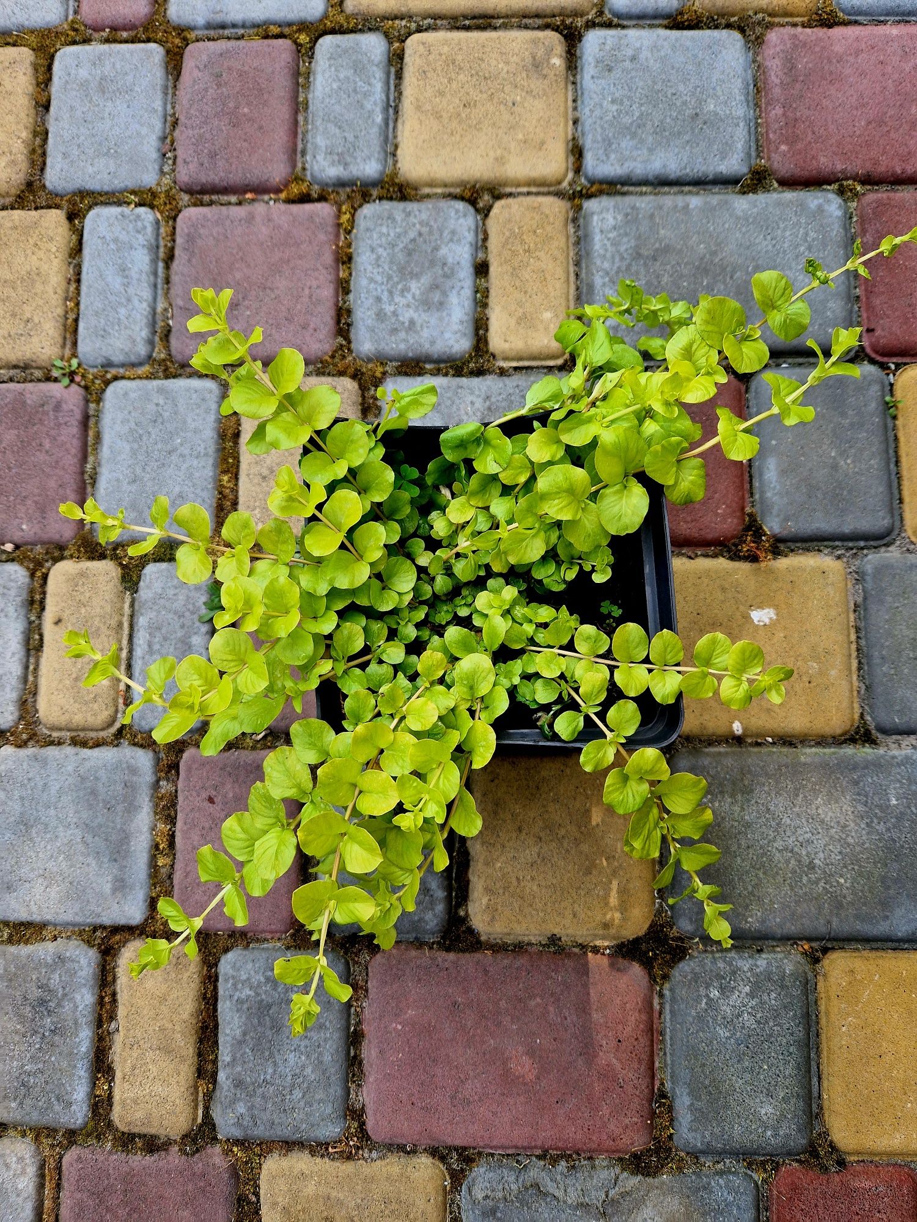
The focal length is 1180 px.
Relative to the camera, the point at 697,950 sits at a depth of 0.729 m.
Relative to the camera, the square nursery pot at 584,601 sits at a depth of 0.673 m.
Relative to the camera, the paving stone at 510,1050 sits at a depth of 0.726 m.
Relative to the camera, the yellow paving stone at 785,639 sits at a depth of 0.741 m.
Relative to the camera, the gray paving stone at 718,247 sits at a depth of 0.769 m.
Relative to the camera, the tan brick paver at 158,1046 sits at a depth of 0.743 m.
From the viewpoint of this photo, the point at 738,605 is 0.744 m away.
